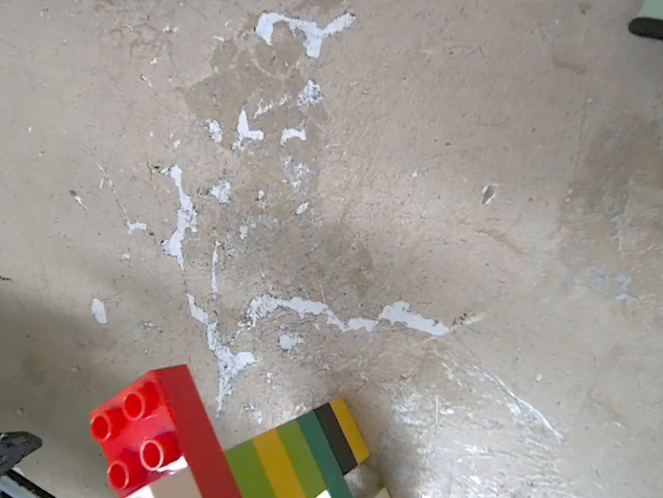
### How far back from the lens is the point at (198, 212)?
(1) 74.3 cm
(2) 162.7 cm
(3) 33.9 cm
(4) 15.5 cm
3

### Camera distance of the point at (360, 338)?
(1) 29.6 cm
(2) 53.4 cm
1

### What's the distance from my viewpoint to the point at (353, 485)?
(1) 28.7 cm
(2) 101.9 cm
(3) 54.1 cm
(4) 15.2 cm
1

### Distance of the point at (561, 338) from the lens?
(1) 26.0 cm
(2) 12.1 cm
1

